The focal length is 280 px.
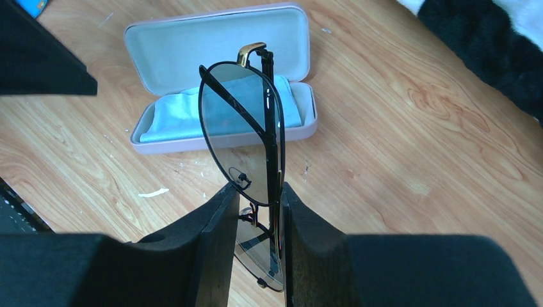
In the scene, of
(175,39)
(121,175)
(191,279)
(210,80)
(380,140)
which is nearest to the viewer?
(191,279)

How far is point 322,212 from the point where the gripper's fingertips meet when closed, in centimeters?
13.9

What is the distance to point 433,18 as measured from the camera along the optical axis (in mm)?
198

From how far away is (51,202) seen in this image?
299 millimetres

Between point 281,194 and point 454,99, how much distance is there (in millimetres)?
226

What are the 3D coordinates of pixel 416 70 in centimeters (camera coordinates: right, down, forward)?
(14.1, -7.9, 26.2)

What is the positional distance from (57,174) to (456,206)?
0.412 metres

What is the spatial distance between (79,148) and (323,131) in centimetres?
26.1

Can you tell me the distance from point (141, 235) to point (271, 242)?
0.200 metres

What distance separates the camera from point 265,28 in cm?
23.2

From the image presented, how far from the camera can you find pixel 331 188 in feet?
0.881

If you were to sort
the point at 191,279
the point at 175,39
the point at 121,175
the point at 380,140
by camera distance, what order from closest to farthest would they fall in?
1. the point at 191,279
2. the point at 175,39
3. the point at 380,140
4. the point at 121,175

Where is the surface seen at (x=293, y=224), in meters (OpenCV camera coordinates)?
(0.008, 0.023, 0.087)

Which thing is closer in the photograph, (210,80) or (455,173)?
(210,80)

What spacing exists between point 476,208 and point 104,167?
0.374m

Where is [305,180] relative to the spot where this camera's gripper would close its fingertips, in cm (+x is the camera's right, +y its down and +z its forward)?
(4.2, 0.9, 12.2)

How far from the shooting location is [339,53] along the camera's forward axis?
10.62 inches

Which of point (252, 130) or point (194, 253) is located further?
point (252, 130)

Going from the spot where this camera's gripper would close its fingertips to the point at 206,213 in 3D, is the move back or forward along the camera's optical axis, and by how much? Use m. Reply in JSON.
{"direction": "back", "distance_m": 0.052}

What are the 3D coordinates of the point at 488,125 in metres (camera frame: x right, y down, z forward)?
(0.205, -0.025, 0.254)

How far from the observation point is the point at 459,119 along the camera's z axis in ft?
0.844

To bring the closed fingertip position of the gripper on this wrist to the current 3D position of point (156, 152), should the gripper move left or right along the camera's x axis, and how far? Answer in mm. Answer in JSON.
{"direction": "left", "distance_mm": 93}

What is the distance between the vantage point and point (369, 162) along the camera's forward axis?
0.870 ft

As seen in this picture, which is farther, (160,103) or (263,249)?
(160,103)

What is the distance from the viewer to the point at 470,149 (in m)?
0.256

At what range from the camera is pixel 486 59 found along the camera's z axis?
0.192 metres

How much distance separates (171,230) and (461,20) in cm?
22.8
